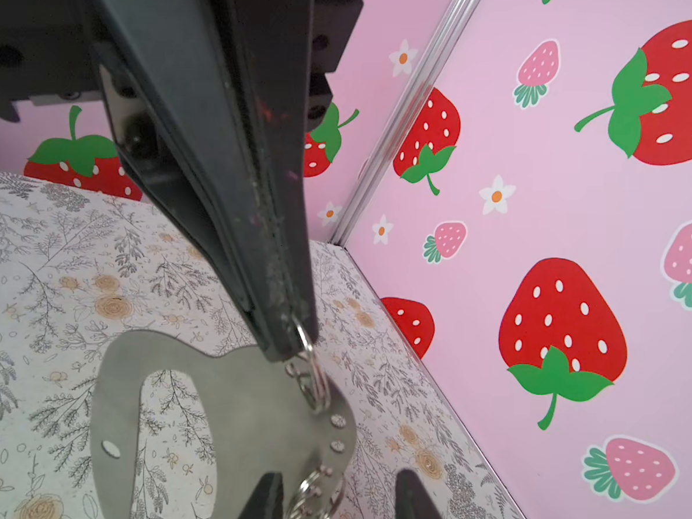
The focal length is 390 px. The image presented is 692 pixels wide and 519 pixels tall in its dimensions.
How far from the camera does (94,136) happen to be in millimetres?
631

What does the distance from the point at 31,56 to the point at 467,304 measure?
66.7 cm

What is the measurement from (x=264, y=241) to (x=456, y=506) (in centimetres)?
51.7

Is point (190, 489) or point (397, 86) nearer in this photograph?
point (190, 489)

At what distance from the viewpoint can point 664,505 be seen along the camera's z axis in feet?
1.460

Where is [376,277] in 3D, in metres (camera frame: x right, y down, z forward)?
(0.066, 0.037, 0.863)

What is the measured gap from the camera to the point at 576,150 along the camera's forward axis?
1.920 ft

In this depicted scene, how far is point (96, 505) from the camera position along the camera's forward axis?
297mm

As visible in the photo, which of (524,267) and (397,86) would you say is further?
(397,86)

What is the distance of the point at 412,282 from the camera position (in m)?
0.783

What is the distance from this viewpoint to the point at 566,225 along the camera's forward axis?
22.82 inches

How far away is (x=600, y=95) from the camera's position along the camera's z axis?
0.571 metres

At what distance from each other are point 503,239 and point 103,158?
0.676 m

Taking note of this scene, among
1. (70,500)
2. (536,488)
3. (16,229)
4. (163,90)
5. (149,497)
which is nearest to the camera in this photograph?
(163,90)

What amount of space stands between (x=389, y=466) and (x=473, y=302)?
0.310 meters

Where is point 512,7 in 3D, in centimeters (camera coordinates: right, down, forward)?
(28.9, -41.0, 70.2)

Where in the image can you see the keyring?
(257,415)

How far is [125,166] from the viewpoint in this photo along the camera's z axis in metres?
0.113
